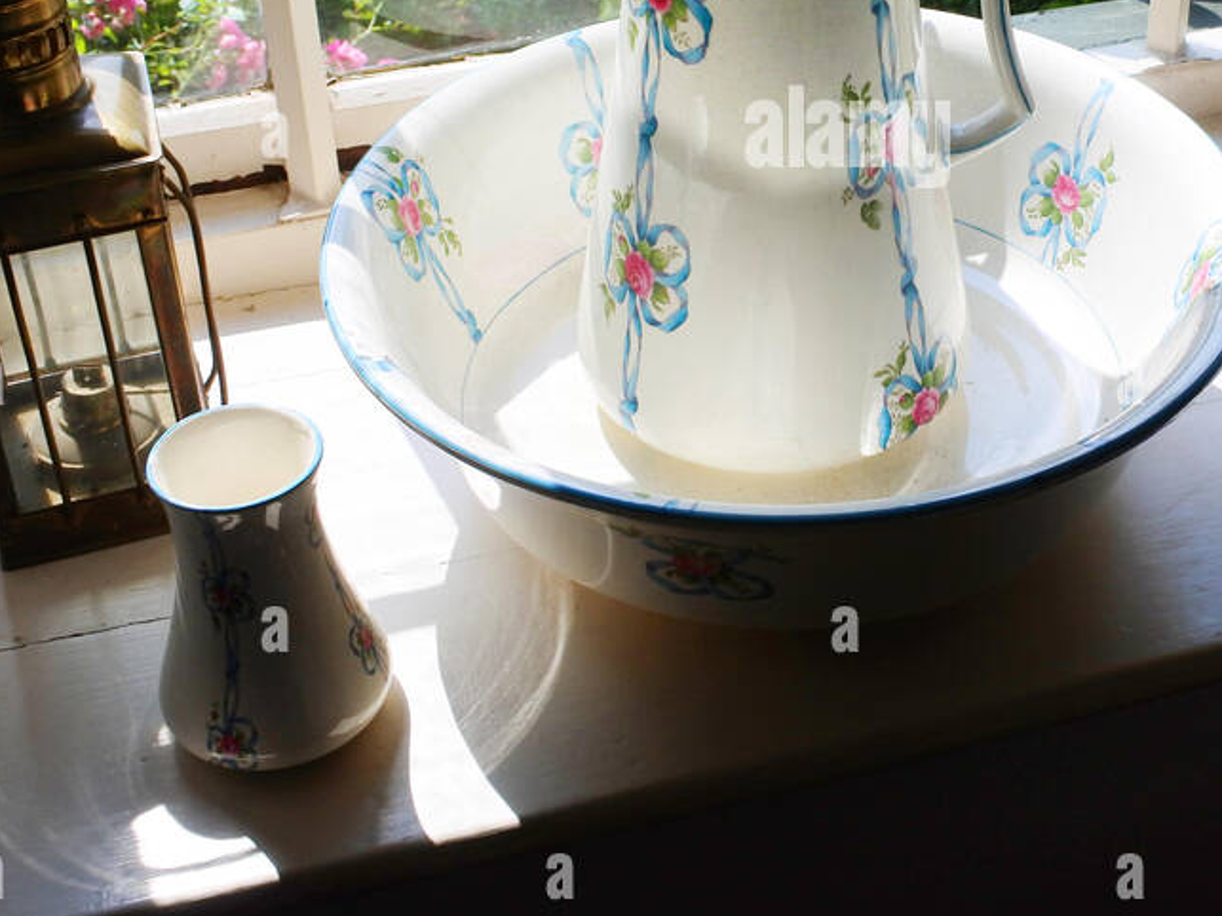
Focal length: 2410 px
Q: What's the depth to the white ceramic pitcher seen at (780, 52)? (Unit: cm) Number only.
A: 81.9
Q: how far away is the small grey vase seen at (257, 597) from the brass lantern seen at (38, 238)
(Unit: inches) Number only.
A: 6.2
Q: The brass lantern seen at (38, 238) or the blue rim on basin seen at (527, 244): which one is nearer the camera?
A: brass lantern
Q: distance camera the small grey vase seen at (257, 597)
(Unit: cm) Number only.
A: 82.6
